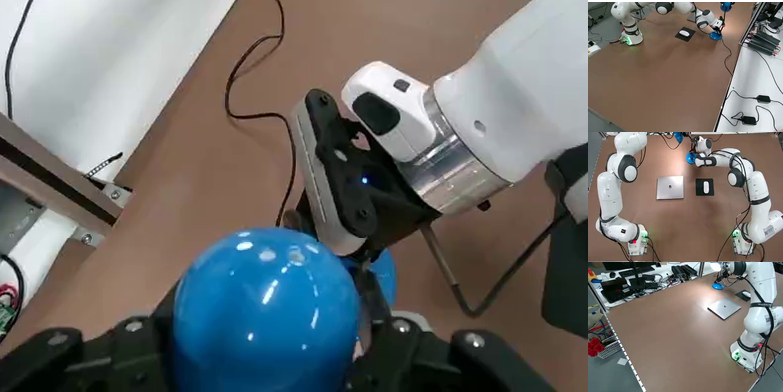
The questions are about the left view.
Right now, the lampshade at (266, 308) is 4.7 centimetres from the gripper tips.
